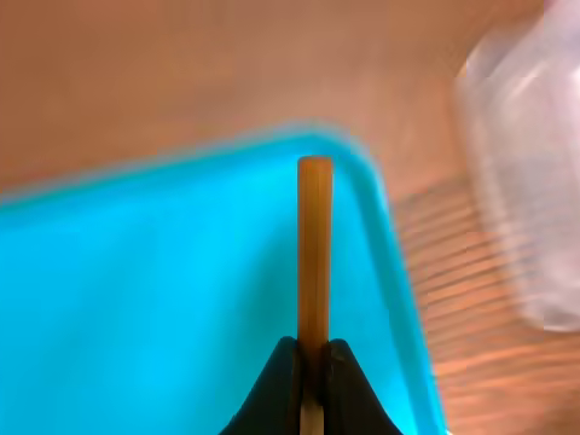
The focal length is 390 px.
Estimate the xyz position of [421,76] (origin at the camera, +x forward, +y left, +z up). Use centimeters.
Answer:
(26.2, -8.9, 9.6)

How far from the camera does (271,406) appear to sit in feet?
0.205

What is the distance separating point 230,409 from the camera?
255 mm

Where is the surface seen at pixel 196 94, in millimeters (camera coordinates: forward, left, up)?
(268, 63, 83)

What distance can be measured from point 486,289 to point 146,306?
224 mm

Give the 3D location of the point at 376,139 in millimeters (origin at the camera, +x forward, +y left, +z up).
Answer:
(261, -58, 52)

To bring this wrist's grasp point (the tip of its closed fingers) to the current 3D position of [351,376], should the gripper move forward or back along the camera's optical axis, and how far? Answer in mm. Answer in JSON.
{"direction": "back", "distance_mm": 23}

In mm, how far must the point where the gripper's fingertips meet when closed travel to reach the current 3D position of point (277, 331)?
166

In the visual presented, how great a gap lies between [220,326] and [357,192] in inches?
4.90

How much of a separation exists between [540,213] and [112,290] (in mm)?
287

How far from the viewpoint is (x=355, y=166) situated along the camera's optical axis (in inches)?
9.78

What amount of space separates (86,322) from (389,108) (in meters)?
0.245

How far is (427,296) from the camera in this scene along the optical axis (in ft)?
0.837

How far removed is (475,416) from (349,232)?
0.484ft

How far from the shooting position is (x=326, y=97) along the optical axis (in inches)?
10.40

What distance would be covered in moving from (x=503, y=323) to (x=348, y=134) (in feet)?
0.534

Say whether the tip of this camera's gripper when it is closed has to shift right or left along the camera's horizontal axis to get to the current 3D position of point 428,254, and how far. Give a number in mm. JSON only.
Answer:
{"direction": "right", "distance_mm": 87}

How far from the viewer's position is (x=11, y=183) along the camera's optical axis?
0.271 metres

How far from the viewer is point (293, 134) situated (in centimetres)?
25.8

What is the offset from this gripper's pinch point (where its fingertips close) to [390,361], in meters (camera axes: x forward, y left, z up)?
(0.156, -0.061, -0.060)

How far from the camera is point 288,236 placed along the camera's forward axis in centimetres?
25.7

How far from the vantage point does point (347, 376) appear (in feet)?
0.237
